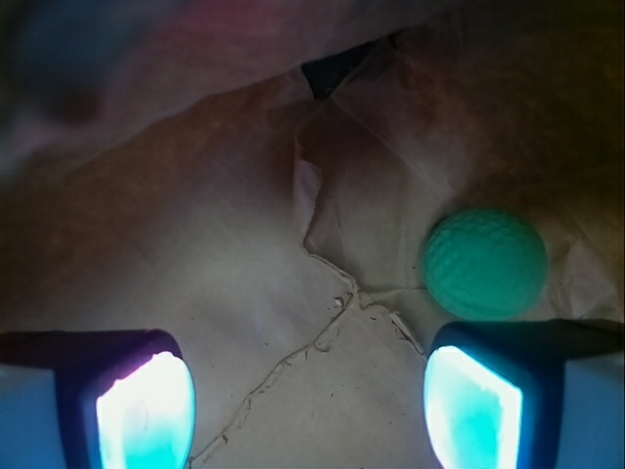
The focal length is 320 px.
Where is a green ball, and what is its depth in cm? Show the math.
Location: (485, 258)
Edge pixels: (424, 264), (547, 264)
Span in the image = 547 - 424 = 123 px
Real span ≈ 3.9 cm
Depth = focal length × real span / span in the image = 320 × 3.9 / 123 = 10.1 cm
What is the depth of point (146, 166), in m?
0.11
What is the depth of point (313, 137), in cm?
12.2
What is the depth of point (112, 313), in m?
0.12
